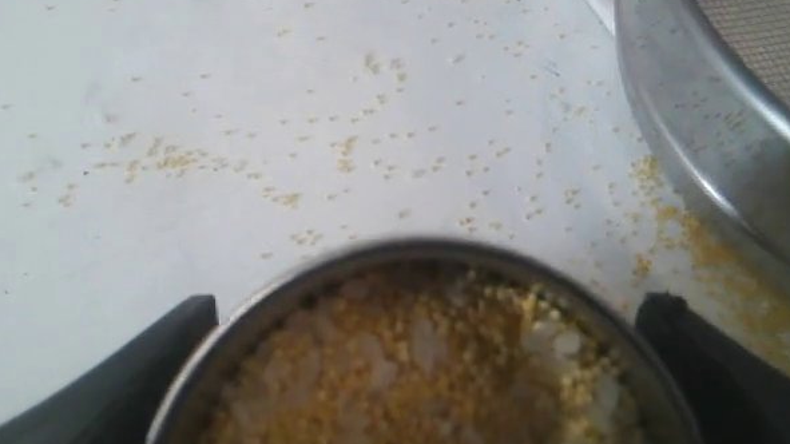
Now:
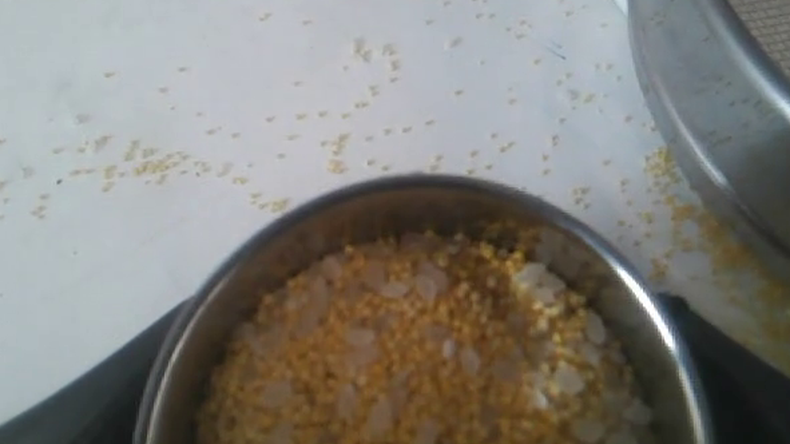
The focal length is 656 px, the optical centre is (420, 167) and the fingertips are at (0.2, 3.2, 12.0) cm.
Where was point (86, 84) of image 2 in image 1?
[114, 87]
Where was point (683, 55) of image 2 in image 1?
[668, 72]
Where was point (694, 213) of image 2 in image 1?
[677, 214]
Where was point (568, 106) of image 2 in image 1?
[561, 117]
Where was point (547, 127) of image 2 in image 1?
[541, 135]
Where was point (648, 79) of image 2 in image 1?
[636, 94]
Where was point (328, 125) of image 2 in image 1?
[337, 128]
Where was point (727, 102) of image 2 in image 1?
[712, 113]
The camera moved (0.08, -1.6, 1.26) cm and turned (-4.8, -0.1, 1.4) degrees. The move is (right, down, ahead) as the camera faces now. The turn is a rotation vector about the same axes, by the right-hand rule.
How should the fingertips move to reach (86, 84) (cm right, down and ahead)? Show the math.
Match in image 1: (114, 87)
Lens distortion: small
Without the rotation = (114, 87) rotated by (4.8, 0.1, -1.4) degrees = (109, 38)
Shift in y = 38 − 84 = -46 px
Pixels from centre = 38 − 167 = -129 px
Depth = (focal length × move down − pixels from centre × move ahead) / shift = (656 × (-1.6) − (-129) × 1.26) / (-46) = (-1049.6 − (-162.54)) / (-46) = -887.06 / (-46) = 19.3 cm
Right of the camera = (x − centre x) × depth / focal length = (86 − 420) × 19.3 / 656 = -9.8 cm
Down from the camera = (y − centre y) × depth / focal length = (84 − 167) × 19.3 / 656 = -2.4 cm
From the fingertips = (right, down, depth) − fingertips = (-9.8, -2.4, 19.3) − (0.2, 3.2, 12.0) = (-10.0, -5.6, 7.3) cm
Between the fingers? no
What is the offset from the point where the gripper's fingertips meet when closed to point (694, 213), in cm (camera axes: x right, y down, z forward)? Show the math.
Match in image 1: (677, 214)
Lens distortion: small
Without the rotation = (677, 214) rotated by (4.8, 0.1, -1.4) degrees = (678, 153)
Shift in y = 153 − 213 = -60 px
Pixels from centre = 153 − 167 = -14 px
Depth = (focal length × move down − pixels from centre × move ahead) / shift = (656 × (-1.6) − (-14) × 1.26) / (-60) = (-1049.6 − (-17.64)) / (-60) = -1031.96 / (-60) = 17.2 cm
Right of the camera = (x − centre x) × depth / focal length = (694 − 420) × 17.2 / 656 = 7.2 cm
Down from the camera = (y − centre y) × depth / focal length = (213 − 167) × 17.2 / 656 = 1.2 cm
From the fingertips = (right, down, depth) − fingertips = (7.2, 1.2, 17.2) − (0.2, 3.2, 12.0) = (7.0, -2.0, 5.2) cm
Between the fingers? no
